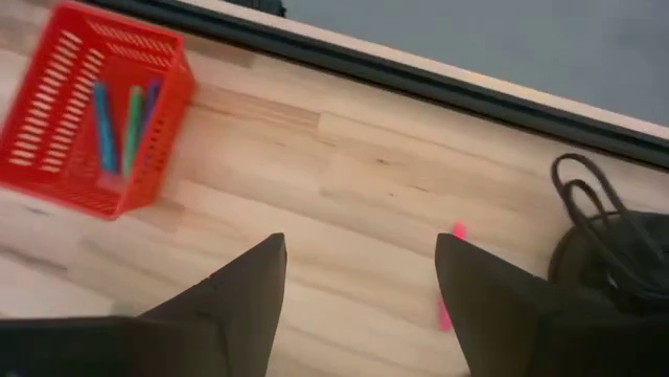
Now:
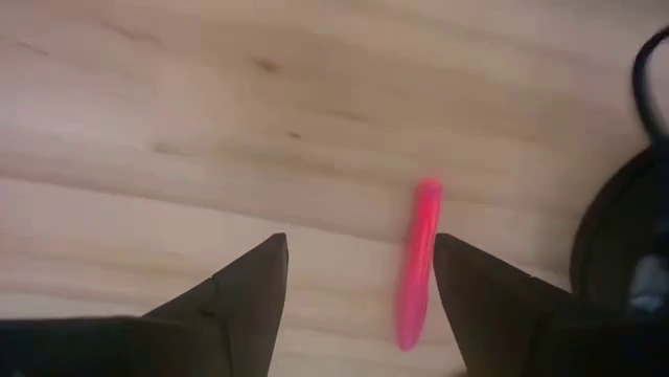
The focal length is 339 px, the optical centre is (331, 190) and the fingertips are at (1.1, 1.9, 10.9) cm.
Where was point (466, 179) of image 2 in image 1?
[480, 226]
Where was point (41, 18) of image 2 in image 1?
[289, 133]
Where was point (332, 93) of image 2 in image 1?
[412, 177]
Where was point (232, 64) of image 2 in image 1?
[366, 159]
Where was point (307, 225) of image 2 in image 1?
[393, 243]
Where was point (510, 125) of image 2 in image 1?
[502, 201]
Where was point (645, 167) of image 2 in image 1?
[574, 233]
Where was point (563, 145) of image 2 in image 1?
[532, 214]
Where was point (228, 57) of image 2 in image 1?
[364, 156]
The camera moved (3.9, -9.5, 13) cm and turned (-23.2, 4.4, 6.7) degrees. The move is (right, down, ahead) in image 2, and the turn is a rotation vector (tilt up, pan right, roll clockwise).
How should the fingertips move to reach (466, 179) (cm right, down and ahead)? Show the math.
In image 1: (480, 226)
Lens distortion: small
With the camera's turn undone = (480, 226) rotated by (23.2, -4.4, -6.7) degrees = (451, 70)
Disparity in y = 70 - 179 = -109 px
Pixels from centre = 70 - 190 = -120 px
Depth = (focal length · move down - pixels from centre · move ahead) / disparity = (339 · (-9.5) - (-120) · 13) / (-109) = (-3220.5 - (-1560)) / (-109) = -1660.5 / (-109) = 15.2 cm
Right of the camera = (x - centre x) · depth / focal length = (466 - 331) · 15.2 / 339 = 6.1 cm
Down from the camera = (y - centre y) · depth / focal length = (179 - 190) · 15.2 / 339 = -0.5 cm
Offset = (right, down, depth) - fingertips = (6.1, -0.5, 15.2) - (1.1, 1.9, 10.9) = (5.0, -2.4, 4.3) cm
If I closed now, would that point be between the fingertips? no
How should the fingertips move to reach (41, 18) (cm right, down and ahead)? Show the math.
In image 1: (289, 133)
Lens distortion: small
With the camera's turn undone = (289, 133) rotated by (23.2, -4.4, -6.7) degrees = (236, -21)
Disparity in x = 236 - 41 = 195 px
Pixels from centre = 236 - 331 = -95 px
Depth = (focal length · move right - pixels from centre · move ahead) / disparity = (339 · 3.9 - (-95) · 13) / 195 = (1322.1 - (-1235)) / 195 = 2557.1 / 195 = 13.1 cm
Right of the camera = (x - centre x) · depth / focal length = (41 - 331) · 13.1 / 339 = -11.2 cm
Down from the camera = (y - centre y) · depth / focal length = (18 - 190) · 13.1 / 339 = -6.6 cm
Offset = (right, down, depth) - fingertips = (-11.2, -6.6, 13.1) - (1.1, 1.9, 10.9) = (-12.3, -8.5, 2.2) cm
If I closed now, would that point be between the fingertips? no
